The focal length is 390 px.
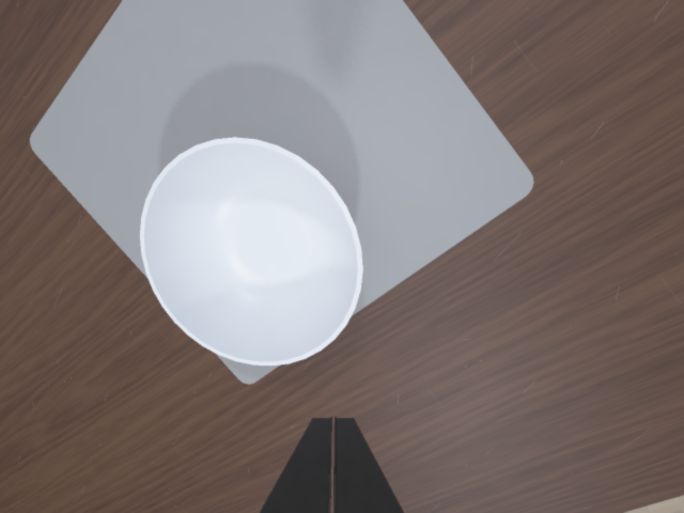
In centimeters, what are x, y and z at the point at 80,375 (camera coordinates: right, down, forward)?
(-26.1, 11.9, 38.8)

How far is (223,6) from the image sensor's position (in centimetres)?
25.6

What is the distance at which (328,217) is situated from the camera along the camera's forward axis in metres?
0.269

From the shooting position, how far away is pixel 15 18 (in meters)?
0.289

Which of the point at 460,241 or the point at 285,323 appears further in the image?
the point at 285,323

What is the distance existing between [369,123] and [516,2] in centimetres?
10.6

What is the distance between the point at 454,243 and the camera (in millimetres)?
270

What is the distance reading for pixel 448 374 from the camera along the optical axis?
0.989 ft

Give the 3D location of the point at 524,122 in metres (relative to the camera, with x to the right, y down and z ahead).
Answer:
(0.112, -0.083, 0.239)

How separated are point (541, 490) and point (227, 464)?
0.928 ft

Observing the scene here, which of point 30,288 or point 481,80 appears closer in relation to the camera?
point 481,80

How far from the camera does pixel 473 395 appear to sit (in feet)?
0.992

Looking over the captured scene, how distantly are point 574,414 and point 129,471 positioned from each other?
435 millimetres

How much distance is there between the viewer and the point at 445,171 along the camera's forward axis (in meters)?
0.257

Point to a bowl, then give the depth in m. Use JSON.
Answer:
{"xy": [251, 251], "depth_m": 0.301}

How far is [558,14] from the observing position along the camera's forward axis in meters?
0.220

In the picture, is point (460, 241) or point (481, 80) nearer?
point (481, 80)

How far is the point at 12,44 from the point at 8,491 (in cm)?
50.8
